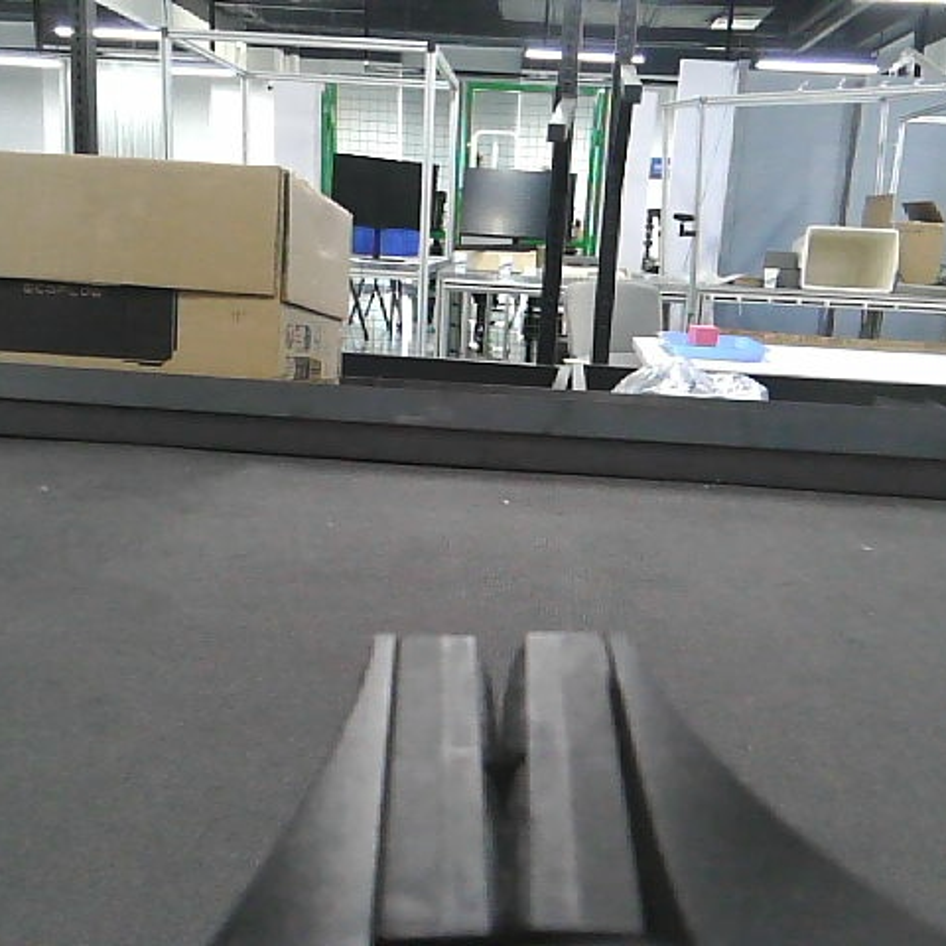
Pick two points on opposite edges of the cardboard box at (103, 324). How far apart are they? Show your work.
Actual size ≈ 7.9 cm
Edges: (101, 366), (106, 288)
Size in the image = √((106 - 101)² + (366 - 288)²) = 78 px
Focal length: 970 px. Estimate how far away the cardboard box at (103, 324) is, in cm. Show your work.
Distance = focal length · actual size / size in the image = 970 · 7.9 / 78 = 98.2 cm
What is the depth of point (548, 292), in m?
1.879
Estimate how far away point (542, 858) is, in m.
0.081
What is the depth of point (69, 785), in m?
0.421
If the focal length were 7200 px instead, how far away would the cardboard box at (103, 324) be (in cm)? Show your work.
Distance = focal length · actual size / size in the image = 7200 · 7.9 / 78 = 729.2 cm
